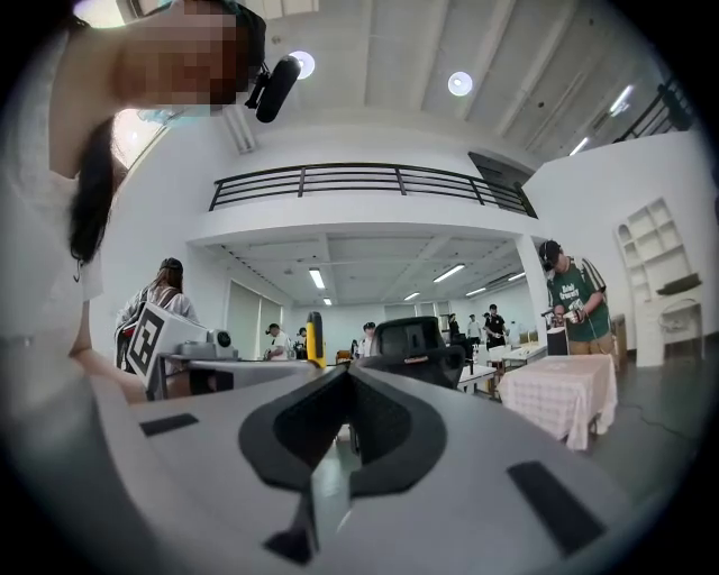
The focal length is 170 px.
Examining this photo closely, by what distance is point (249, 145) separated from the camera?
2.506m

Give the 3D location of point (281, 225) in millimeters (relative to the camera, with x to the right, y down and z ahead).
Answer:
(-956, -783, 2005)

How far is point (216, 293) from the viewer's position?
2731 millimetres

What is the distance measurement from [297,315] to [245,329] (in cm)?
155.6

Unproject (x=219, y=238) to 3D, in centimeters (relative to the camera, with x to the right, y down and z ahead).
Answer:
(-199.5, -69.5, 204.0)

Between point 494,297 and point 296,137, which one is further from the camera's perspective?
point 494,297

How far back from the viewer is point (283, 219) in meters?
2.030

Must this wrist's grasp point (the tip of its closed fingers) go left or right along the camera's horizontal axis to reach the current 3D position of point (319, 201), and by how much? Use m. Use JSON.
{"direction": "left", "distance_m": 0.481}

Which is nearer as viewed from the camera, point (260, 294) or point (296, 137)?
point (296, 137)

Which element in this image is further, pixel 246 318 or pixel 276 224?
pixel 246 318

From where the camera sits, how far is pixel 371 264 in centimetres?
362.0

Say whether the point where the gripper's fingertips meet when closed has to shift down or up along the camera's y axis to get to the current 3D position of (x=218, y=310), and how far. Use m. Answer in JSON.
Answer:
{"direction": "down", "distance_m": 0.426}

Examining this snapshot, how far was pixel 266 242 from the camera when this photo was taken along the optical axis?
2746 mm

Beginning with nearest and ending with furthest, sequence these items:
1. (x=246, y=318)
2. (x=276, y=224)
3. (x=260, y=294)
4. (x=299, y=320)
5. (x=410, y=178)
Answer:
(x=276, y=224)
(x=410, y=178)
(x=246, y=318)
(x=260, y=294)
(x=299, y=320)

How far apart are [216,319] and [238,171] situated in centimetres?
293.1

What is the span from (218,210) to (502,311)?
272.17 inches

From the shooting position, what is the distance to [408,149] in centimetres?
276.3

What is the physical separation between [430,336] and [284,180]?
3100 millimetres

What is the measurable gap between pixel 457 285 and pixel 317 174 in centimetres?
463.8

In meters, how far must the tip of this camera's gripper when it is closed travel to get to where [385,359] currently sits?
0.592

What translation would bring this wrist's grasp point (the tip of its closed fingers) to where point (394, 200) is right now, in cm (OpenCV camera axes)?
(53.9, -122.3, 203.0)

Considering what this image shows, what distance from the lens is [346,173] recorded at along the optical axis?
99.67 inches

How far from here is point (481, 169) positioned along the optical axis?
9.642 feet

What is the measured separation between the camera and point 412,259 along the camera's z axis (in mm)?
3378

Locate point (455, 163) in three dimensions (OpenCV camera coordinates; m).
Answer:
(2.047, -2.523, 2.731)

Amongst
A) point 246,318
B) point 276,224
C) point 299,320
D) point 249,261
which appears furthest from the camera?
point 299,320

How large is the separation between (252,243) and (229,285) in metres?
1.149
